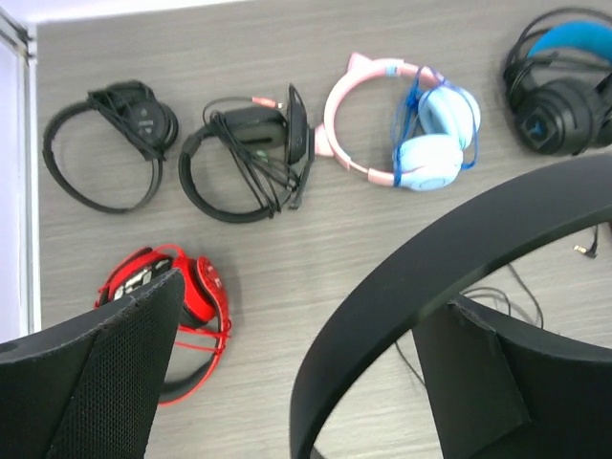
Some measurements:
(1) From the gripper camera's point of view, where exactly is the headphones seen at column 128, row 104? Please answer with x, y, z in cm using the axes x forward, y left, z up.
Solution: 48.4, 23.2, 16.5
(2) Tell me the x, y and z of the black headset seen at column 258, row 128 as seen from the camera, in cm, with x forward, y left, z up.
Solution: 47.6, 6.1, 13.0
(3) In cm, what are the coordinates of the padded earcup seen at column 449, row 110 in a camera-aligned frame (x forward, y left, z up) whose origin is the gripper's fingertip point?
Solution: 32.3, -18.4, 17.1
